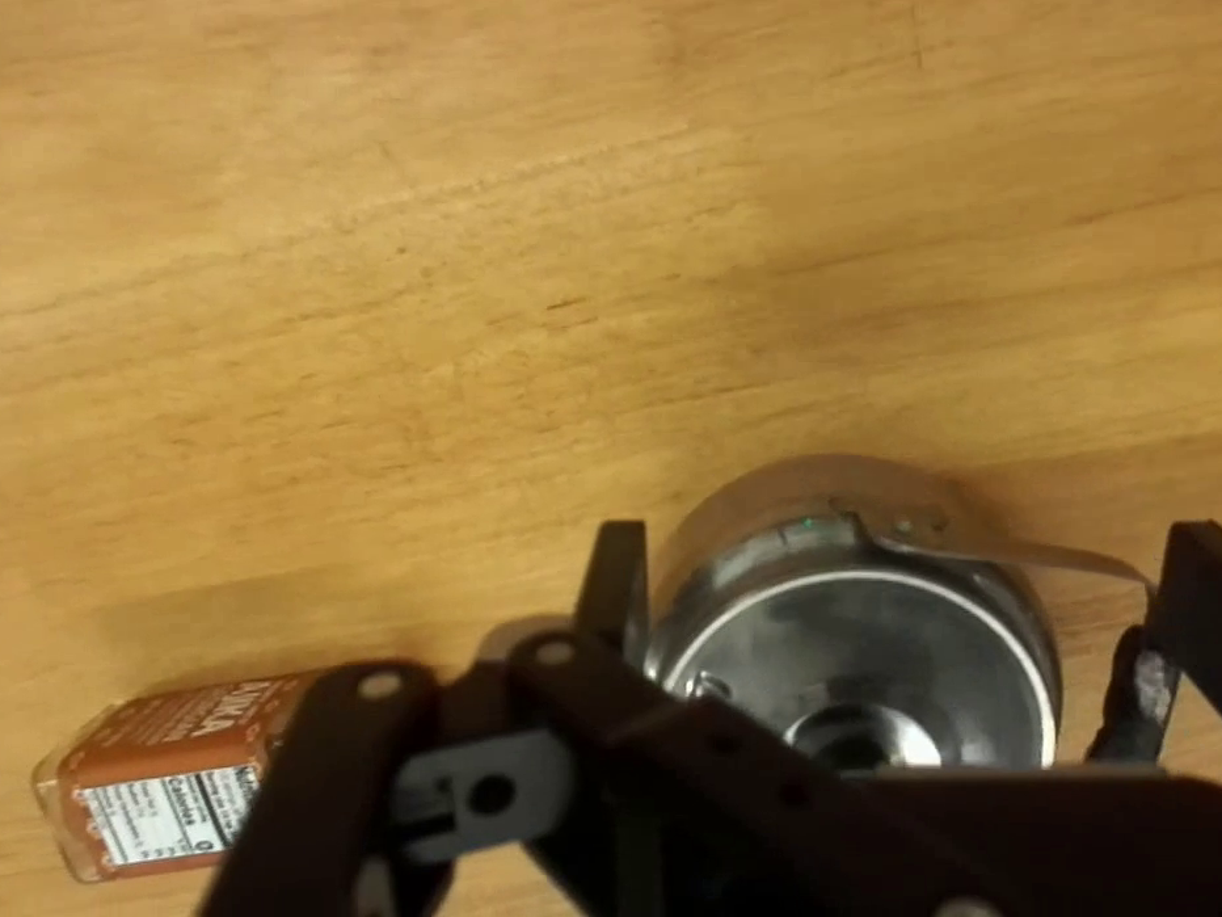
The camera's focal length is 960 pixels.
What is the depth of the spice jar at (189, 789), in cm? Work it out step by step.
True size ≈ 5.6 cm
Edges: (174, 686), (201, 867)
Size in the image = √((201 − 174)² + (867 − 686)²) = 183 px
Depth = focal length × true size ÷ size in the image = 960 × 5.6 ÷ 183 = 29.4 cm
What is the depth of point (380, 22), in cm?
25.2
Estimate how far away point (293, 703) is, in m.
0.285
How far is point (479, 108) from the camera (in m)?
0.258
